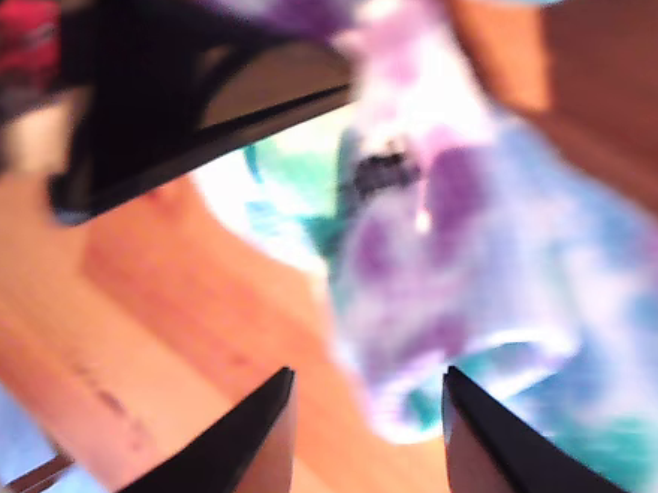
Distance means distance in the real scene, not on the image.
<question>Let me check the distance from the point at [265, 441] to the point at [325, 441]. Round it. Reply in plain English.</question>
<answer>Measured point to point, the point at [265, 441] and the point at [325, 441] are 13 cm apart.</answer>
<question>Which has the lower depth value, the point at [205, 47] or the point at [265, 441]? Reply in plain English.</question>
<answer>Looking at the point at [205, 47] and the point at [265, 441], what sits nearer the lens is the point at [265, 441].</answer>
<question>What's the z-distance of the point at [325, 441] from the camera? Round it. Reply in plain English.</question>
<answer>The distance between the camera and the point at [325, 441] comes out to 22 cm.</answer>
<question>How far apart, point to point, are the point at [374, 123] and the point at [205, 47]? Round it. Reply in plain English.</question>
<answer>The distance separating the point at [374, 123] and the point at [205, 47] is roughly 5 cm.</answer>
